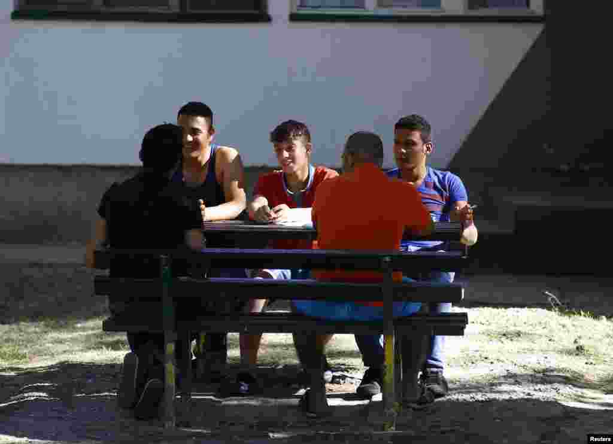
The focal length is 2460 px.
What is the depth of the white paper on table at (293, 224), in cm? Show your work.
Endpoints: (275, 222), (313, 225)
Physical size ≈ 19.0 cm
Size in the image = √((313 − 275)² + (225 − 222)²) = 38 px
Depth = focal length × physical size ÷ size in the image = 2460 × 19.0 ÷ 38 = 1230.0 cm
